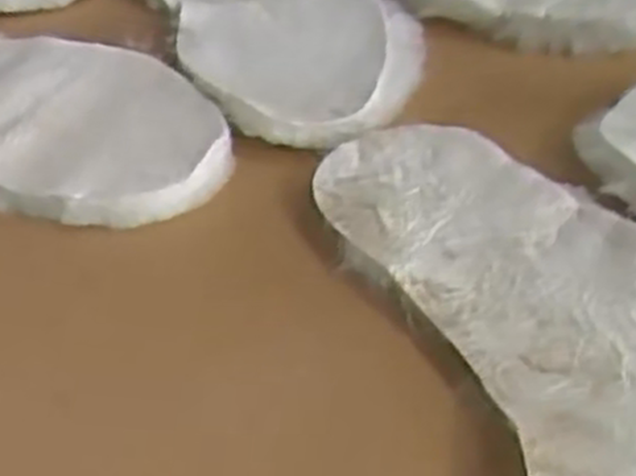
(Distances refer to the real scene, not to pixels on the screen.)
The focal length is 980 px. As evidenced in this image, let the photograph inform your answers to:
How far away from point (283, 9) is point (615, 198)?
0.211 m

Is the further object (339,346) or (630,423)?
(339,346)

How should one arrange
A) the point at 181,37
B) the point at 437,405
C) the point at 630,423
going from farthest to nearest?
the point at 181,37 > the point at 437,405 > the point at 630,423

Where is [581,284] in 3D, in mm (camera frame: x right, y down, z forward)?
(79, 14, 298)

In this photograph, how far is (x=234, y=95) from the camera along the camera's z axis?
0.408 metres

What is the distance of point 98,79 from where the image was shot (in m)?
0.457

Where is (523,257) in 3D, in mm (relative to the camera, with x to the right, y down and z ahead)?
(65, 6, 315)

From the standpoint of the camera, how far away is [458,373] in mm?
294

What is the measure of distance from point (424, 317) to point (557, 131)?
11.3 cm

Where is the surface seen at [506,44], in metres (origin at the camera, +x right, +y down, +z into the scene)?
(0.083, -0.086, 0.434)

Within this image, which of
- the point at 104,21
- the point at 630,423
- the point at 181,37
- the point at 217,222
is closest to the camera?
the point at 630,423

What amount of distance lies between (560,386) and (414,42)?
0.203 metres

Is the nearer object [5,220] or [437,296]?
[437,296]

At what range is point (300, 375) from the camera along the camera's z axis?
31.5cm

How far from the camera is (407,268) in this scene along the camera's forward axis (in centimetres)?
32.0

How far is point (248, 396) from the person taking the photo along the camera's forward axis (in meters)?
0.313

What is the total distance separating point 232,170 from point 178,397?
116 millimetres

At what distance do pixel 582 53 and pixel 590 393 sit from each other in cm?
19.5

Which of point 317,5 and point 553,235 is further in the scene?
point 317,5

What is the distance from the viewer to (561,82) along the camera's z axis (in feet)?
1.335

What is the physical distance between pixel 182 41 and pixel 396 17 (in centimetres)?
10.2

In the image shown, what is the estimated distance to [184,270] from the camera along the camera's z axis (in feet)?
1.193

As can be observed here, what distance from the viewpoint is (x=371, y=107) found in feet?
1.296
